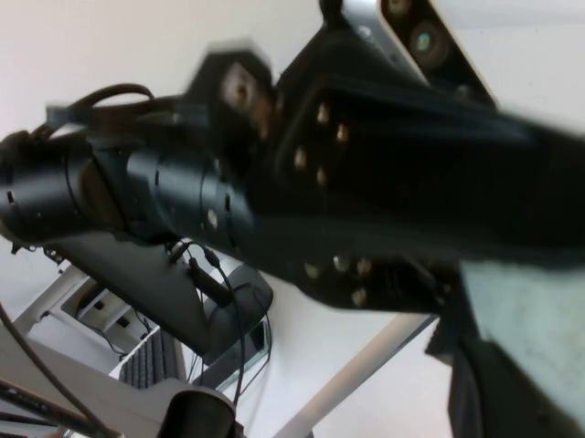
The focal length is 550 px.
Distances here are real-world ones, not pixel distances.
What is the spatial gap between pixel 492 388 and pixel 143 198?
194 millimetres

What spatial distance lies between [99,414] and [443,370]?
1.032ft

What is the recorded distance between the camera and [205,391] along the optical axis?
515 mm

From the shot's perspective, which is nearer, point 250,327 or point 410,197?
point 410,197

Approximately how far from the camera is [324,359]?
0.683 meters

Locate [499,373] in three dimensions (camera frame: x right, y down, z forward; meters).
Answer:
(0.037, 0.025, 0.098)

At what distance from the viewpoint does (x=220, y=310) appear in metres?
1.007

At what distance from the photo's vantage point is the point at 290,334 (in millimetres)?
790

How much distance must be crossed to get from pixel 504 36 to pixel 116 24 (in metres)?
0.636

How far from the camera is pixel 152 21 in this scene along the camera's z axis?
2.957ft

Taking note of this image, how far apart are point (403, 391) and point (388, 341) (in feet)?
0.256

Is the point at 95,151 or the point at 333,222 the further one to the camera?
the point at 95,151

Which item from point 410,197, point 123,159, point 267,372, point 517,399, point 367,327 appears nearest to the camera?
point 517,399

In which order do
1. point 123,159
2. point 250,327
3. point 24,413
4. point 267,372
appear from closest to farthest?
point 123,159 < point 24,413 < point 267,372 < point 250,327

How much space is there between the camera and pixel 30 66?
0.897 metres

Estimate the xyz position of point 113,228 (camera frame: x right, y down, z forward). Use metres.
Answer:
(-0.089, -0.001, 0.279)

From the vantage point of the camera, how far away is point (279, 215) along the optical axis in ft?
0.480

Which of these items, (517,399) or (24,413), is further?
(24,413)

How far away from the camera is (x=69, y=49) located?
89.6 centimetres

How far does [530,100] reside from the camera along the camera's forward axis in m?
0.745

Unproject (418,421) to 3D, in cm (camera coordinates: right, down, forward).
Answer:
(11.8, 17.7, 51.9)

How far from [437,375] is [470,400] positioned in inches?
18.19

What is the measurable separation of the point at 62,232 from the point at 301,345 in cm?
49.2
